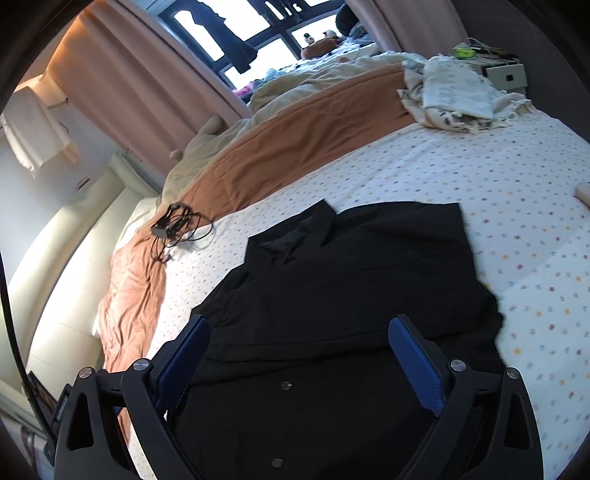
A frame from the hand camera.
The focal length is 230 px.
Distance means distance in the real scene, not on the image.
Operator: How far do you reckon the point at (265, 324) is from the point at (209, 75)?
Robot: roughly 140.1 centimetres
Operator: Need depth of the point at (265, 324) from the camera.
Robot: roughly 31.8 centimetres
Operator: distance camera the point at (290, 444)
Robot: roughly 19.1 centimetres
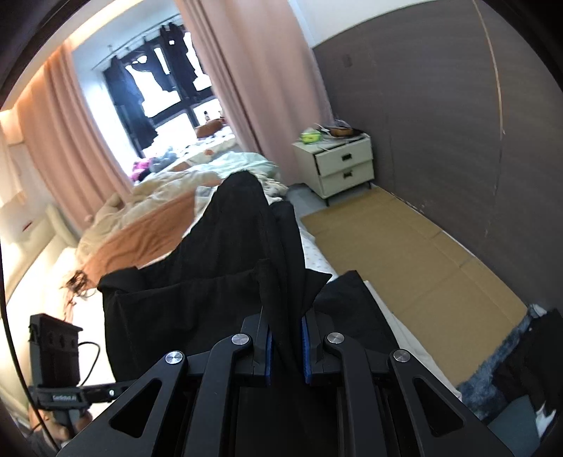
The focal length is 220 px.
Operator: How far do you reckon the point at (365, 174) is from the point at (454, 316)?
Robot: roughly 105.3 centimetres
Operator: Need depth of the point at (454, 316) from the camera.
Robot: roughly 63.0 centimetres
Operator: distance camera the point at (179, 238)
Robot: roughly 85.9 centimetres
